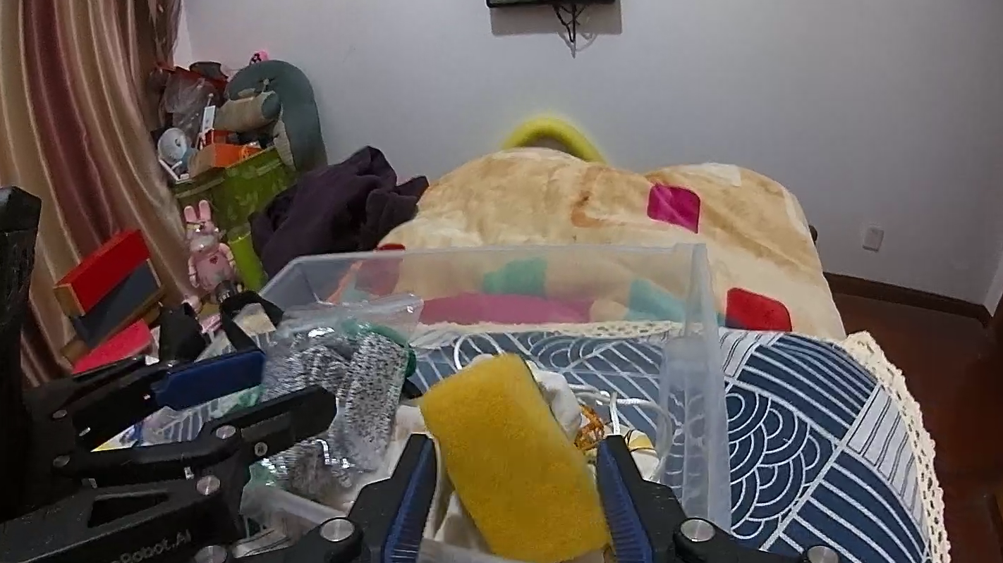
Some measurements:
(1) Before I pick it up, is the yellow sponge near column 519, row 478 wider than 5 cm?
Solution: No
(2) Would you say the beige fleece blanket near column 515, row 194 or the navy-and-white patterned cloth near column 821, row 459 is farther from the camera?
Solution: beige fleece blanket
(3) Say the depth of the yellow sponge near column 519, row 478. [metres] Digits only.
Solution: 0.119
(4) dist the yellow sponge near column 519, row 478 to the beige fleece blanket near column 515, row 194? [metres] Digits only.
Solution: 0.626
